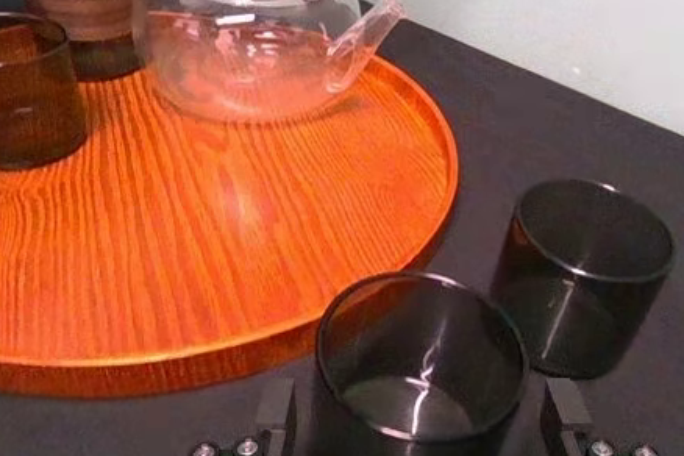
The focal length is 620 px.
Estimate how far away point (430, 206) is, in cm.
33.2
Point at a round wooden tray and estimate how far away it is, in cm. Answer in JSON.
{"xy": [171, 258], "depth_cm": 27.8}
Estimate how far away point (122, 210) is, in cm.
30.1
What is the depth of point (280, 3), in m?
0.344
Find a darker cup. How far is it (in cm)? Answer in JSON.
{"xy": [573, 308], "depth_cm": 23.1}
